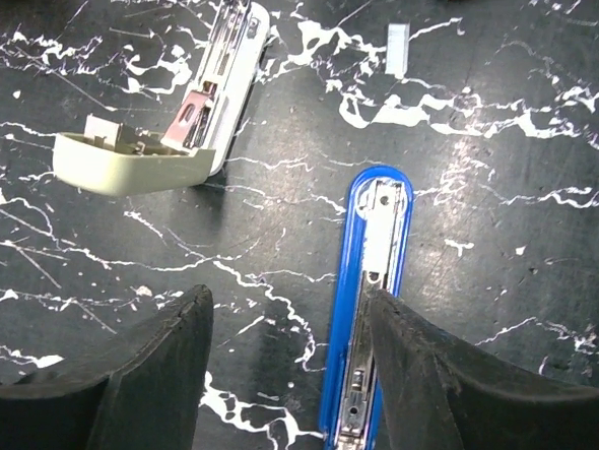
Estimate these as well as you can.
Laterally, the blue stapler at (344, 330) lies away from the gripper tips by 3 cm right.
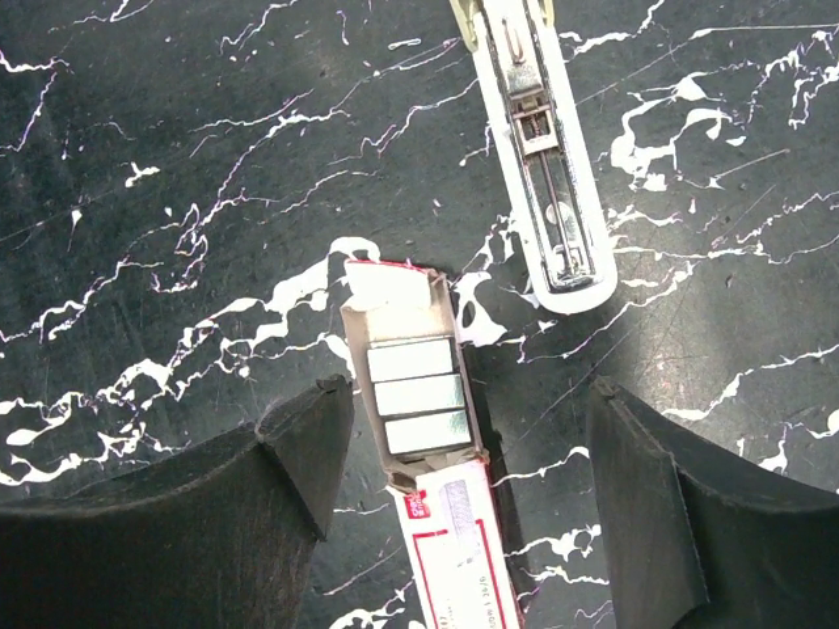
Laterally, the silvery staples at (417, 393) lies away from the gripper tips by 2 cm left.
